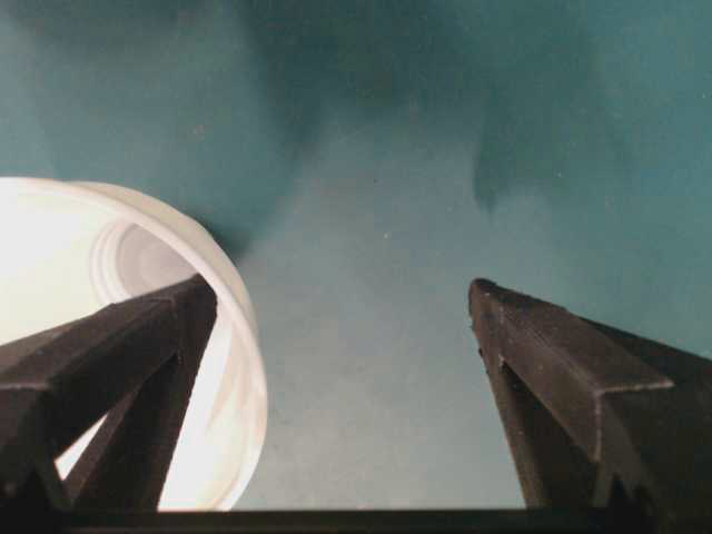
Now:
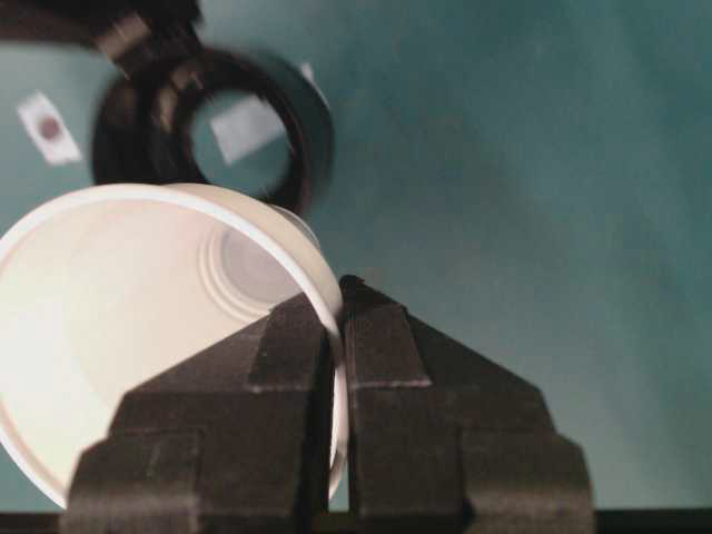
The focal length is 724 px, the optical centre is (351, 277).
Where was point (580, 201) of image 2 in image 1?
[518, 111]
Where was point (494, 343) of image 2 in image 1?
[380, 329]
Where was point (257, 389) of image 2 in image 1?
on the gripper
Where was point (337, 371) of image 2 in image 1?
moved
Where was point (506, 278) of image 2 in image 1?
[400, 231]
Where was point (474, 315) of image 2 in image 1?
[350, 287]
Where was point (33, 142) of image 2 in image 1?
out of view
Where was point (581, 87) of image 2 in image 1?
out of view
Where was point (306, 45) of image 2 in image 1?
out of view
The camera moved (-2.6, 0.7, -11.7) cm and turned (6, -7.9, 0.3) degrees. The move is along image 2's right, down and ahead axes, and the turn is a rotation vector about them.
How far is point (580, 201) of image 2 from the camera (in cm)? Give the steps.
Same point in image 1: (518, 111)
Lens distortion: small
Corrected for the turn = (518, 111) rotated by (-6, 7.9, -0.3) degrees = (622, 183)
Shift in x = 622 - 580 = 42 px
Pixels from centre = 622 - 351 = 271 px
Depth = (focal length * move right - pixels from centre * move ahead) / shift = (724 * (-2.6) - 271 * (-11.7)) / 42 = (-1882.4 - (-3170.7)) / 42 = 1288.3 / 42 = 30.7 cm
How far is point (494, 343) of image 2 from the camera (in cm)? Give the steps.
Same point in image 1: (380, 329)
Lens distortion: small
Corrected for the turn = (380, 329) rotated by (-6, 7.9, -0.3) degrees = (483, 407)
Shift in y = 407 - 343 = 64 px
Pixels from centre = 407 - 277 = 130 px
Depth = (focal length * move down - pixels from centre * move ahead) / shift = (724 * 0.7 - 130 * (-11.7)) / 64 = (506.8 - (-1521)) / 64 = 2027.8 / 64 = 31.7 cm
